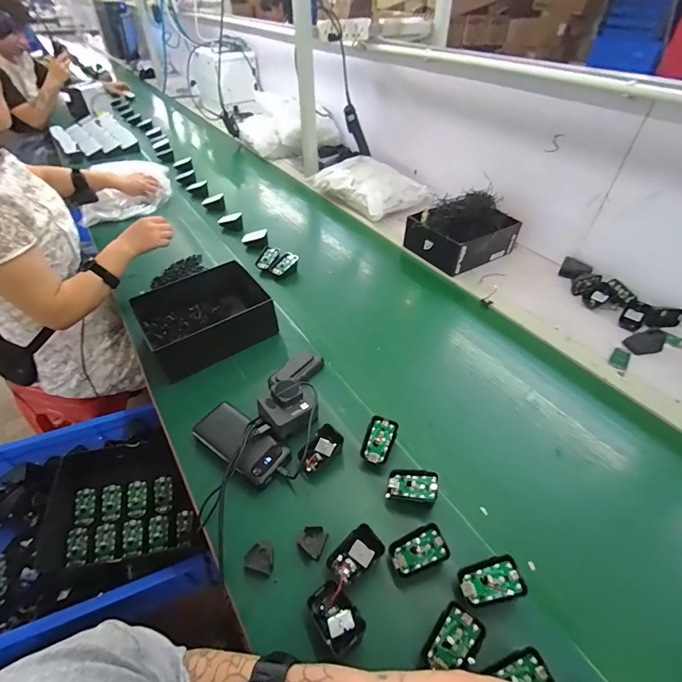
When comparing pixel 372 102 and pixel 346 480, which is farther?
pixel 372 102

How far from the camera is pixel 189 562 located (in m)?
0.650

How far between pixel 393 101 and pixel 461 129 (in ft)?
0.927

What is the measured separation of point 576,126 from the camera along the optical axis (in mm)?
846

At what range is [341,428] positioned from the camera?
2.021 feet

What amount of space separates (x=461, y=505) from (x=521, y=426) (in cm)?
16.4

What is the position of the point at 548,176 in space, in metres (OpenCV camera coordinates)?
(0.514, -0.408, 0.929)

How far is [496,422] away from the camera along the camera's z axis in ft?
2.099

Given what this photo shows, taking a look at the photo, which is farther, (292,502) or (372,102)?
(372,102)

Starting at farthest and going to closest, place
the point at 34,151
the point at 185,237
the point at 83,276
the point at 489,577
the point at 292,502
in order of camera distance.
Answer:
the point at 34,151, the point at 185,237, the point at 83,276, the point at 292,502, the point at 489,577

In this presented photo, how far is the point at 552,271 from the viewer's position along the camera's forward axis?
0.951 m

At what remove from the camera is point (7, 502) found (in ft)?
2.601

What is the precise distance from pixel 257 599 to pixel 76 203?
1.187 m

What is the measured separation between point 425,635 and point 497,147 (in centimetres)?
110.4

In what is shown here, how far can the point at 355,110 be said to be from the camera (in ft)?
4.258

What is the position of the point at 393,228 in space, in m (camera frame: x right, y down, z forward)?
(0.163, -0.349, 1.160)

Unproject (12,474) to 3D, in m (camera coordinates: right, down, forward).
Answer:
(-0.725, 0.295, 0.827)

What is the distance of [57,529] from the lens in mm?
673

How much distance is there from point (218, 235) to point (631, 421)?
110.9cm

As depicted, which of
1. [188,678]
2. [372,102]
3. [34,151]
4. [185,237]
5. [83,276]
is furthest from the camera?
[34,151]

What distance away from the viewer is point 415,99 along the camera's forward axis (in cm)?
120.2

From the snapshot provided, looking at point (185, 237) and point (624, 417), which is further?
point (185, 237)

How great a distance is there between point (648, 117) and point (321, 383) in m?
0.823
